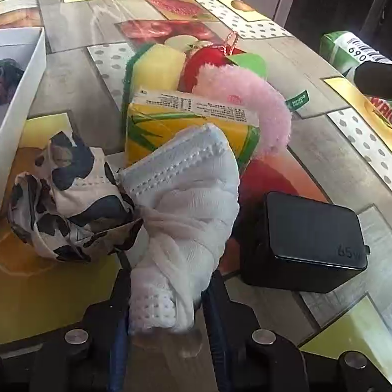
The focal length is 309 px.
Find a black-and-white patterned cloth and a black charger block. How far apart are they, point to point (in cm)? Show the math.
Black-and-white patterned cloth: pixel (70, 208), depth ≈ 11.8 cm
Black charger block: pixel (306, 240), depth ≈ 14.2 cm
Difference across the image ≈ 10.9 cm
Depth difference = 14.2 - 11.8 = 2.4 cm
Straight-line distance = sqrt(difference across the image^2 + depth difference^2) = sqrt(10.9^2 + 2.4^2) = 11.2 cm
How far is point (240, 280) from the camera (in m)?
0.165
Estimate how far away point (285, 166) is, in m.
0.224
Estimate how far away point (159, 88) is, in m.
0.179
